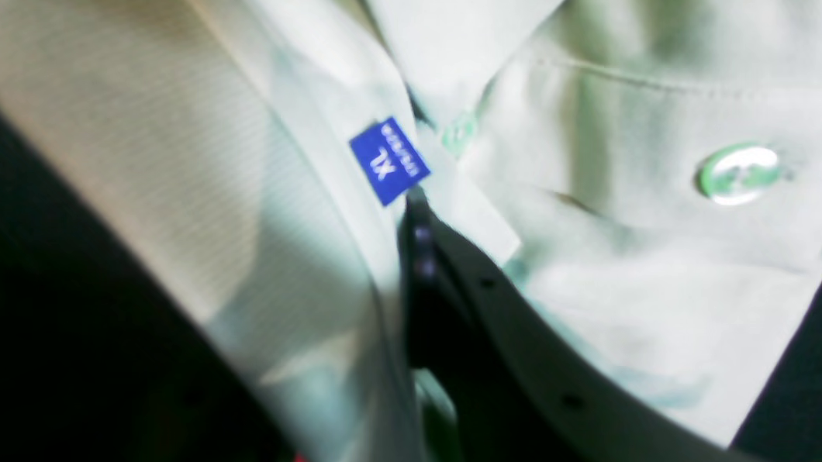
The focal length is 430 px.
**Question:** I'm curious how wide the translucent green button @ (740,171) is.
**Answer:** 24 millimeters

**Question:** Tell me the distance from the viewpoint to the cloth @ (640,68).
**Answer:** 120 millimeters

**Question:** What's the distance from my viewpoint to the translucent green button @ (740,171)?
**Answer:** 127 millimeters

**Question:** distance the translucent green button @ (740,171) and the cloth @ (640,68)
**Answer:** 45 millimeters

